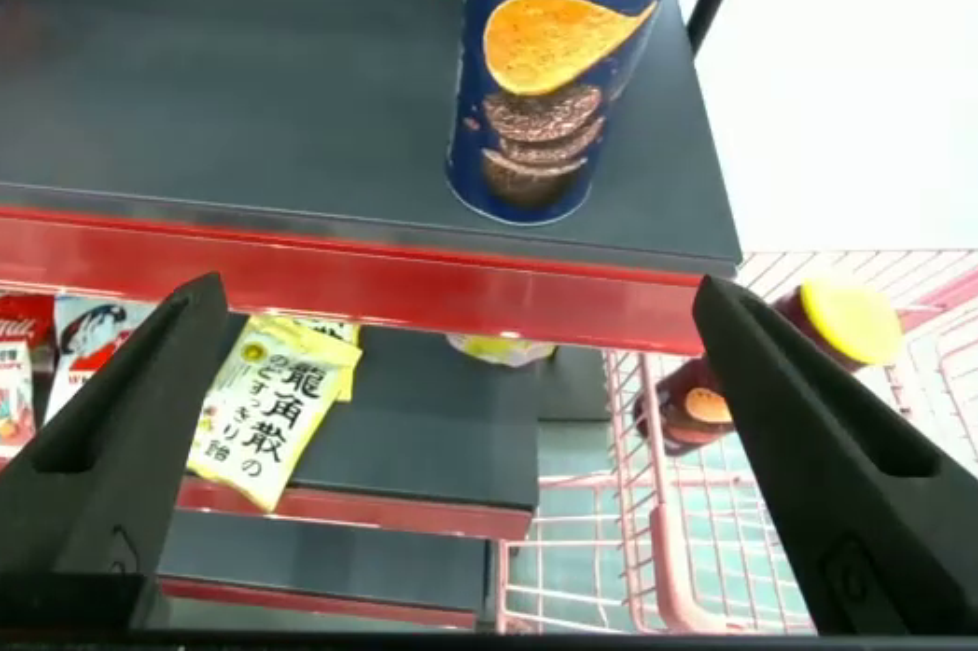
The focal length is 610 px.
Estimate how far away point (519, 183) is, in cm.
23.7
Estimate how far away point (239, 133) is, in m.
0.282
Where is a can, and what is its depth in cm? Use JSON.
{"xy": [555, 32], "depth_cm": 18.5}
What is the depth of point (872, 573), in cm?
7.3
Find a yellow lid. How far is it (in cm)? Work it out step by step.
Pixel: (850, 312)
Opposite edges: (801, 293), (900, 343)
Apparent span = √((900 - 801)² + (343 - 293)²) = 111 px
Actual span ≈ 6.5 cm
Depth = focal length × actual span / apparent span = 610 × 6.5 / 111 = 35.7 cm
